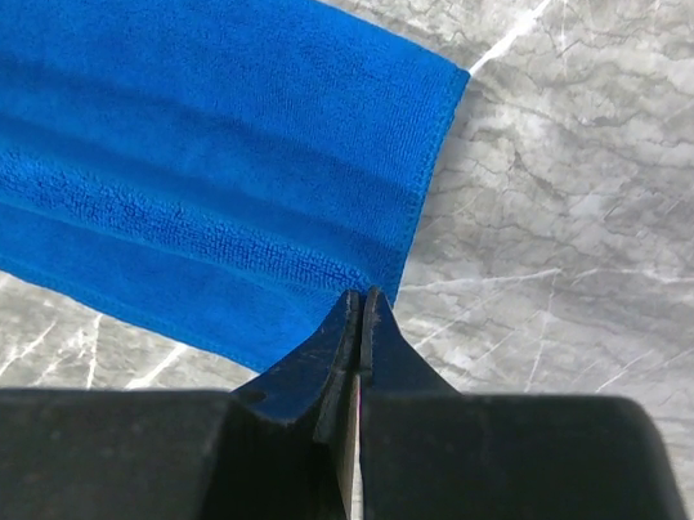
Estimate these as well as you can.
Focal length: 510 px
i need the depth for the spot at pixel <156, 313>
No need to be exact.
Answer: About 24 centimetres from the camera.
Is the spot at pixel <276, 512> at less than 10 centimetres from the camera?
Answer: Yes.
Looking at this photo, what's the depth of the spot at pixel <676, 135>? No need to be exact.
Answer: Approximately 18 centimetres.
